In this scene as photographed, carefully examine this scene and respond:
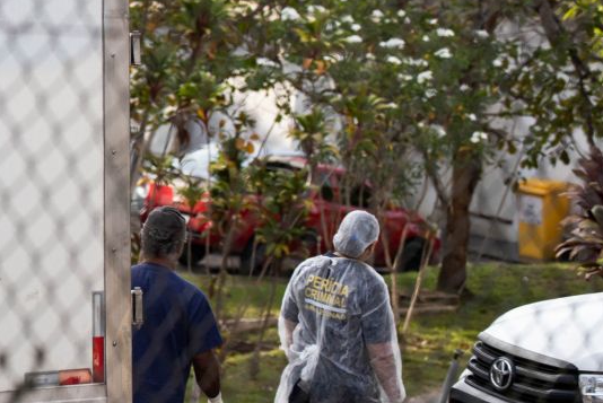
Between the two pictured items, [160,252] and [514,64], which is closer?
[160,252]

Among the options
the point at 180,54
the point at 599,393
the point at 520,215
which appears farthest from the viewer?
the point at 520,215

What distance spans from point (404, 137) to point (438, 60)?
2.43 feet

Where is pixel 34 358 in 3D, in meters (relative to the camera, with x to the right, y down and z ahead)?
(-0.74, 0.44, 6.56)

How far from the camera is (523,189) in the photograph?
83.5ft

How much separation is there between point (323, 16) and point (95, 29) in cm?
1065

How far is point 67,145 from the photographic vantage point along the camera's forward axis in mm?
6409

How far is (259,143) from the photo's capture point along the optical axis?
22551mm

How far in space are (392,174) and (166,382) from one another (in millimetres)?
9735

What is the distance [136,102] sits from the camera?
1719 cm

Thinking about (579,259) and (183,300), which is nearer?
(183,300)

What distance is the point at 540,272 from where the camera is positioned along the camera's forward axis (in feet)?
81.4

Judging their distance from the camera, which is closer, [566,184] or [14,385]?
[14,385]

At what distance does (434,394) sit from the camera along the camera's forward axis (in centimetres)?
1718

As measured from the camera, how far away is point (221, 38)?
17.6 meters

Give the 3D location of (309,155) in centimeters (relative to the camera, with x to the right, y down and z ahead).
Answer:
(6, -34, 1754)

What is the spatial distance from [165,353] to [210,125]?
8.80 metres

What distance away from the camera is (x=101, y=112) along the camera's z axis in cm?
660

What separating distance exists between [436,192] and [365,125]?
203 inches

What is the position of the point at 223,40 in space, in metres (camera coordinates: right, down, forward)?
(-0.59, -1.21, 17.69)

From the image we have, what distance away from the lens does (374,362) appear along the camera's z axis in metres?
10.8

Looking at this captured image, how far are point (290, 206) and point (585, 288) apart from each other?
627 cm

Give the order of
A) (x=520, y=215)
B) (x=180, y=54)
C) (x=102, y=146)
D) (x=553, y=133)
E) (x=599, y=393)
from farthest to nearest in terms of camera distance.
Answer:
(x=520, y=215) > (x=553, y=133) > (x=180, y=54) > (x=599, y=393) > (x=102, y=146)
